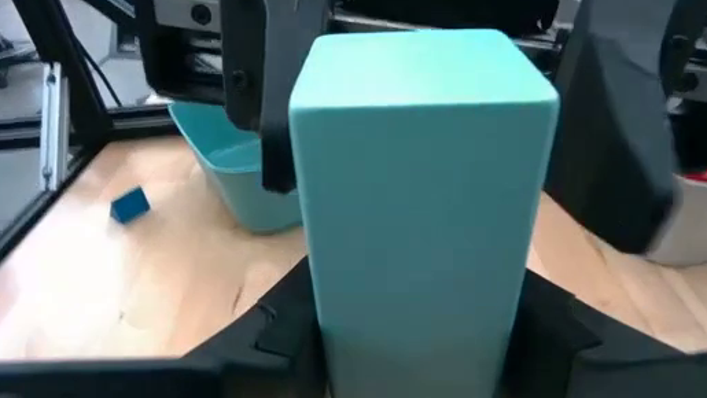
### Which is further into the scene, the light cyan block at <422, 202> or the spot at pixel <18, 109>?
spot at pixel <18, 109>

